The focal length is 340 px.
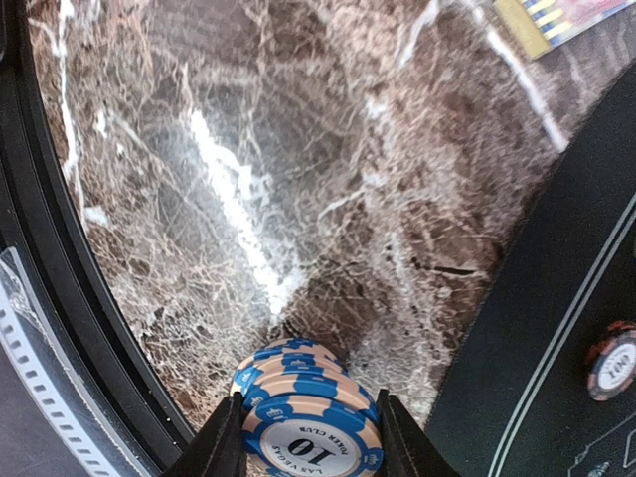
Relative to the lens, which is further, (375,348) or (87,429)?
(87,429)

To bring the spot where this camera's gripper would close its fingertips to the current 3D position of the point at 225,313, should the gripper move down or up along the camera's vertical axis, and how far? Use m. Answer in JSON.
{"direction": "up", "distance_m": 0.021}

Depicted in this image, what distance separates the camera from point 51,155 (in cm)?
13.0

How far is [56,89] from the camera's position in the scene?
12.3 centimetres

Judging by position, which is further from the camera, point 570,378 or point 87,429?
point 87,429

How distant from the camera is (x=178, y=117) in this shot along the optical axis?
0.395 ft

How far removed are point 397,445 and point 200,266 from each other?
99mm

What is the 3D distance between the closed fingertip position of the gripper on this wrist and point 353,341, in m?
0.04

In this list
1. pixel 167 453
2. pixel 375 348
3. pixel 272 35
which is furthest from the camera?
pixel 167 453

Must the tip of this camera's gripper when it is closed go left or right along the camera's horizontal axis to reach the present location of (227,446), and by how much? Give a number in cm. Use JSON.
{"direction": "left", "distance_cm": 1.9}

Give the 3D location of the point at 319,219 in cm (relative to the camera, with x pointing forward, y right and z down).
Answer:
(12.3, 0.4, -0.7)

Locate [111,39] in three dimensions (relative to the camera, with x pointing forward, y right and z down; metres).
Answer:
(0.116, -0.087, -0.089)

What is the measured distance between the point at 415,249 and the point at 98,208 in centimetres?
13.5

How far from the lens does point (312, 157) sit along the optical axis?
0.12 m

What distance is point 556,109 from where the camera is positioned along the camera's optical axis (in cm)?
10.3

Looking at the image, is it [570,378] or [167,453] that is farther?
[167,453]

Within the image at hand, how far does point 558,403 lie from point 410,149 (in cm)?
14.7

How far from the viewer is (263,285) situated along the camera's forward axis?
13.1 cm

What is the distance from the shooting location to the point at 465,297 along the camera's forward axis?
0.12m

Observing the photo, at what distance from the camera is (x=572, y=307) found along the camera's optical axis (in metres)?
0.12

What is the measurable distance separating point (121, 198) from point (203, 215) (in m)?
0.04

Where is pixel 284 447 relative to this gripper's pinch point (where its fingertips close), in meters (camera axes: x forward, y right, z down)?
(-0.014, -0.007, 0.004)

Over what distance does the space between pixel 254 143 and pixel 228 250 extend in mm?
42

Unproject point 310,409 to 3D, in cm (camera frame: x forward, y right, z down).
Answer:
(7.5, 0.0, 4.1)

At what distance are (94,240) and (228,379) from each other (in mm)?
88

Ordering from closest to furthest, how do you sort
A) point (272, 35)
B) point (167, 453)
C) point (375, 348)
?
point (272, 35) → point (375, 348) → point (167, 453)

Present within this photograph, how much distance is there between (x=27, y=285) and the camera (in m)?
0.14
